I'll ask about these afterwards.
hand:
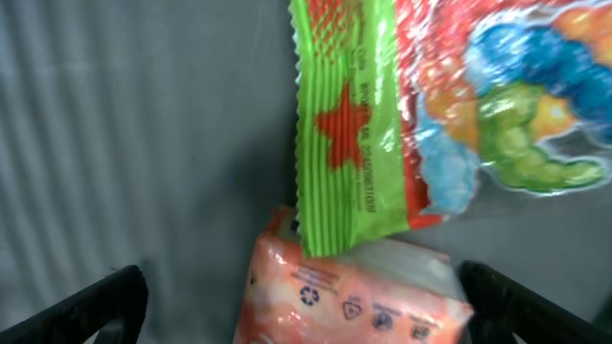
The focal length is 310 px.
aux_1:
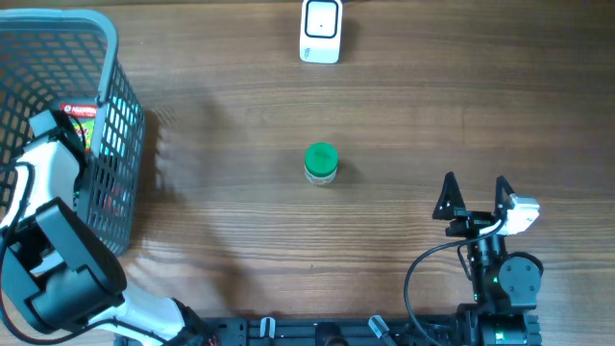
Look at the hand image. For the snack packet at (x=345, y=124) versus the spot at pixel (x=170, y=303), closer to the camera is the snack packet at (x=345, y=124).
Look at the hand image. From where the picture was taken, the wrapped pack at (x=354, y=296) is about 72 millimeters away.
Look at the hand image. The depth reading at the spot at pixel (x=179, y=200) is 101 millimeters.
